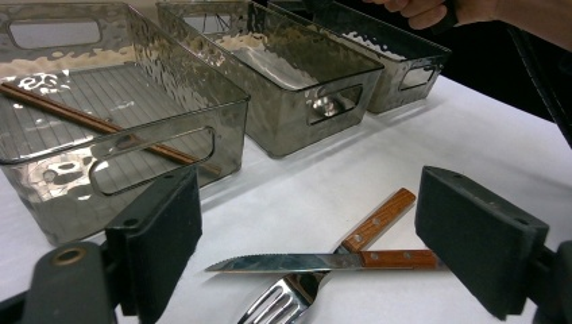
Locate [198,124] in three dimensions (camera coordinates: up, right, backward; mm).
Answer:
(26, -60, -204)

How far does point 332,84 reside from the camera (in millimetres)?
276

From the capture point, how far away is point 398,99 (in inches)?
16.05

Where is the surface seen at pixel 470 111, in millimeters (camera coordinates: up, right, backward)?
(81, 293, -462)

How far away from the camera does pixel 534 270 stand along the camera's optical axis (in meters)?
0.065

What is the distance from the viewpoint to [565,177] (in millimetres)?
358

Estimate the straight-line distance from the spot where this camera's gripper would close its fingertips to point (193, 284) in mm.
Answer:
121

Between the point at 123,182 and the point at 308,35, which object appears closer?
the point at 123,182

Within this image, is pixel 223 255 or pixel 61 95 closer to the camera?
pixel 223 255

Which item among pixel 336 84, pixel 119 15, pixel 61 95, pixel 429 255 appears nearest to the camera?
pixel 429 255

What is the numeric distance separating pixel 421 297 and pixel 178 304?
163 mm

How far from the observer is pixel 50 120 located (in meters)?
0.277

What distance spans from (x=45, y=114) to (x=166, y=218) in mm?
300

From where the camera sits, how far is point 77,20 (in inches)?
13.16

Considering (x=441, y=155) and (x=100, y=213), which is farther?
(x=441, y=155)

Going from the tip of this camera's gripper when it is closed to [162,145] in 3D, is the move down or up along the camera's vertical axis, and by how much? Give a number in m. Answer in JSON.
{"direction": "up", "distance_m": 0.023}

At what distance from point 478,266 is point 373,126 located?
0.316 m

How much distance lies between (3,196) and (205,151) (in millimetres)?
149

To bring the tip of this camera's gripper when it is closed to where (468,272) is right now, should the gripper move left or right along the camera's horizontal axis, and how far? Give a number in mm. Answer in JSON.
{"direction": "right", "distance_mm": 40}

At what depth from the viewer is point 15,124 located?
0.870 feet

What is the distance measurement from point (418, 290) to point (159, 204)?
0.202 m

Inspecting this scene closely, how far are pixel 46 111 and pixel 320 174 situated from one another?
0.277 metres

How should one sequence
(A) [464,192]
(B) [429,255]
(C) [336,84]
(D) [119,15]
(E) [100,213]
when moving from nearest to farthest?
(A) [464,192]
(E) [100,213]
(B) [429,255]
(C) [336,84]
(D) [119,15]

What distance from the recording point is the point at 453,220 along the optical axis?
0.083m

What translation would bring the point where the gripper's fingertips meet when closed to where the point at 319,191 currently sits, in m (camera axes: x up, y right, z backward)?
(-0.019, 0.021, -0.155)

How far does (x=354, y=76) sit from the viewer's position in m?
0.295

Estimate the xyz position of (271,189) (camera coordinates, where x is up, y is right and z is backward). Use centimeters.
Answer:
(-2.4, -1.2, -26.1)
